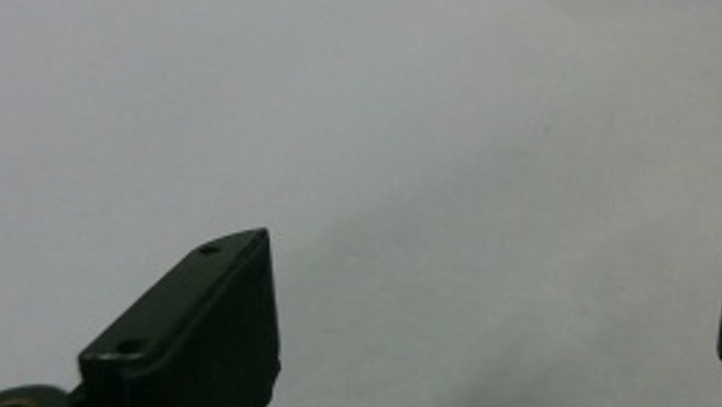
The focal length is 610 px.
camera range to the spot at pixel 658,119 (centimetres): 16.7
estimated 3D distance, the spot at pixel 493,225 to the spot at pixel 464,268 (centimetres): 1.5
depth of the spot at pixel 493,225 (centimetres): 16.1
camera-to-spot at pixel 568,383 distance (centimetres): 13.3
